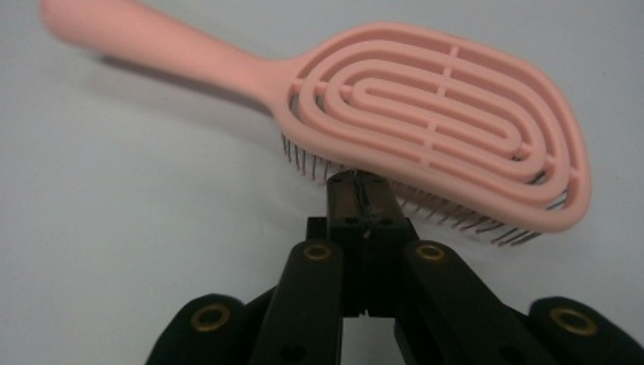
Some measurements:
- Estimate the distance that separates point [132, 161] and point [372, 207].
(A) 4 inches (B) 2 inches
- (A) 4 inches
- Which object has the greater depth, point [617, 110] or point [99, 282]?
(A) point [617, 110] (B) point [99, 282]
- (A) point [617, 110]
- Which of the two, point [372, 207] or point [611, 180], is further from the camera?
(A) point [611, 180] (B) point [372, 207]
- (A) point [611, 180]
